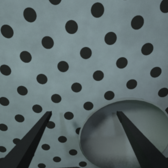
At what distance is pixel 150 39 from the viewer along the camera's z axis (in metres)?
0.179

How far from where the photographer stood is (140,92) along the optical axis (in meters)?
0.214

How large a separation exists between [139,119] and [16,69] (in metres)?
0.267

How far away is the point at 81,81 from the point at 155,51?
0.470 feet

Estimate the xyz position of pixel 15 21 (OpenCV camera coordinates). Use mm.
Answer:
(-112, -102, 163)

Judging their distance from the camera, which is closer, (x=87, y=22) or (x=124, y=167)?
(x=87, y=22)

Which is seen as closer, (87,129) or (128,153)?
(87,129)

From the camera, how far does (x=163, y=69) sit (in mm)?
198

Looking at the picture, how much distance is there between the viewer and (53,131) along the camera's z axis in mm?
243

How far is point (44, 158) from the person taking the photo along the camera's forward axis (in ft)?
0.897

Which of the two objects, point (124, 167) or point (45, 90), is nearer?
point (45, 90)

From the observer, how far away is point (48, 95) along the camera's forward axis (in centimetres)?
21.1

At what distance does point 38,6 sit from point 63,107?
0.185 m

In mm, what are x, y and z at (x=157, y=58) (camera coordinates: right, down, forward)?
(132, -46, 190)

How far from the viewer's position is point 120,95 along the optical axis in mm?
215

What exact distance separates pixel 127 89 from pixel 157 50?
0.087 meters

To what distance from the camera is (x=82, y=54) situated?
0.604 feet
